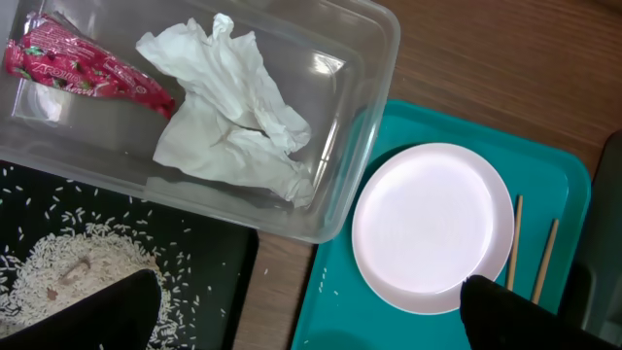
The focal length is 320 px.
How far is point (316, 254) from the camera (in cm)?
34.5
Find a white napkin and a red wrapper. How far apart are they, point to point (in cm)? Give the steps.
White napkin: pixel (228, 107), depth ≈ 28.0 cm
Red wrapper: pixel (79, 67), depth ≈ 27.7 cm
Offset across the image ≈ 13.8 cm
Depth offset = 28.0 − 27.7 = 0.3 cm
Straight-line distance = √(offset across the image² + depth offset²) = √(13.8² + 0.3²) = 13.8 cm
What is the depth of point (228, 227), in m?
0.328
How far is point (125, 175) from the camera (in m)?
0.298
